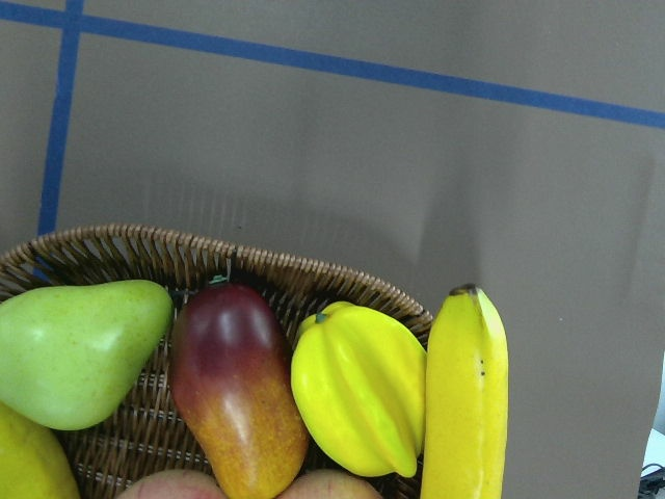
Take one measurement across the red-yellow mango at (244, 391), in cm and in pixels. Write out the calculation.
True span ≈ 5.8 cm
Opposite edges: (176, 408), (288, 381)
Span in the image = sqrt((288 - 176)^2 + (408 - 381)^2) = 115 px
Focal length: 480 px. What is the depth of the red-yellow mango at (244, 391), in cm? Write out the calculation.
Distance = focal length * true span / span in the image = 480 * 5.8 / 115 = 24.2 cm
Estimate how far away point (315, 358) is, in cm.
23.2
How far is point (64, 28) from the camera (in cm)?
27.9
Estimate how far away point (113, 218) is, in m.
0.288
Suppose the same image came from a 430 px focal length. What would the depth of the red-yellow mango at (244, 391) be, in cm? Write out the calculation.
Distance = focal length * true span / span in the image = 430 * 5.8 / 115 = 21.7 cm
